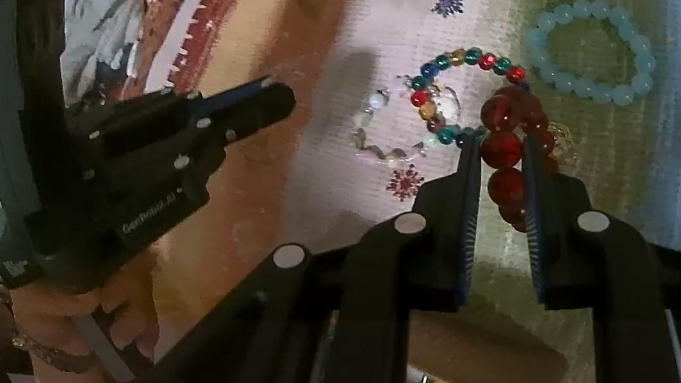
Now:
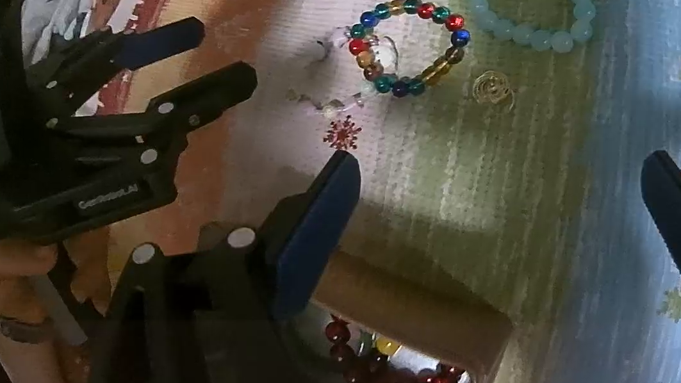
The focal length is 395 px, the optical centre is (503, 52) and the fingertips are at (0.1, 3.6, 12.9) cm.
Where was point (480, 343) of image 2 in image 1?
[536, 382]
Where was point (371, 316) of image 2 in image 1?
[433, 361]
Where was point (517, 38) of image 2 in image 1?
[579, 90]
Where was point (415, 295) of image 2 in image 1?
[475, 339]
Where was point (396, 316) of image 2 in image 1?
[457, 359]
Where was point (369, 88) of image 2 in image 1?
[433, 139]
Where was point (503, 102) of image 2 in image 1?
[565, 154]
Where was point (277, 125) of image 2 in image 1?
[337, 172]
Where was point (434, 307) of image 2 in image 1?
[495, 350]
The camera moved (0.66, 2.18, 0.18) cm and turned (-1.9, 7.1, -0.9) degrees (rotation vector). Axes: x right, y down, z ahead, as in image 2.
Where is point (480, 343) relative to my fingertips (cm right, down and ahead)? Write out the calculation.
In image 1: (536, 382)
Lens distortion: too large to triangulate
Estimated depth ~ 12.1 cm
Right of the camera ~ -0.9 cm
Down from the camera ~ 11.2 cm
Offset = (right, down, depth) - fingertips = (-0.9, 11.2, 12.1) - (0.1, 3.6, 12.9) = (-1.0, 7.6, -0.8) cm
Between the fingers? no
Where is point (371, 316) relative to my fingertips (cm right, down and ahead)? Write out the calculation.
In image 1: (433, 361)
Lens distortion: too large to triangulate
Estimated depth ~ 11.6 cm
Right of the camera ~ -4.9 cm
Down from the camera ~ 9.8 cm
Offset = (right, down, depth) - fingertips = (-4.9, 9.8, 11.6) - (0.1, 3.6, 12.9) = (-5.0, 6.2, -1.3) cm
Between the fingers? no
